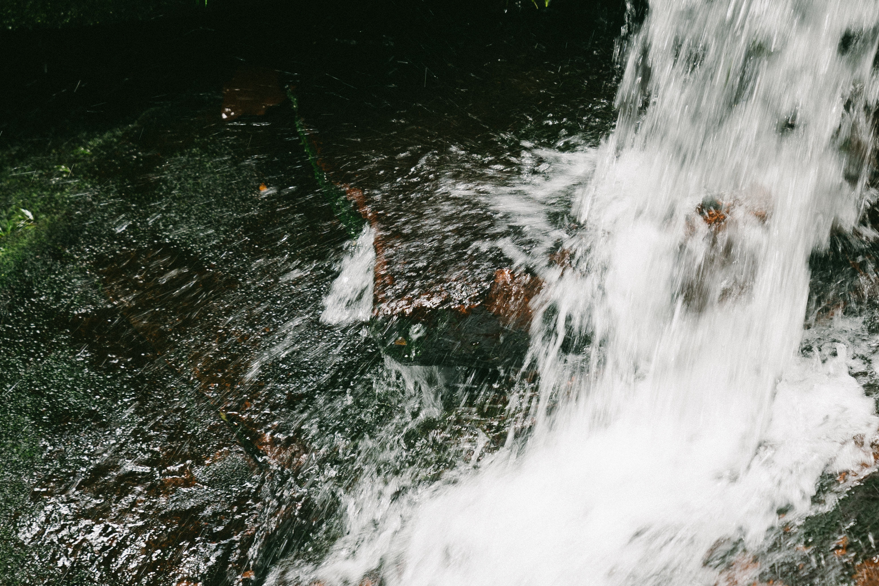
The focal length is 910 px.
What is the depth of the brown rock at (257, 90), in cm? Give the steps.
Endpoints: (223, 93), (285, 93)
Actual span ~ 25.9 cm
Span in the image = 285 - 223 = 62 px
Depth = focal length * actual span / span in the image = 910 * 25.9 / 62 = 380.1 cm
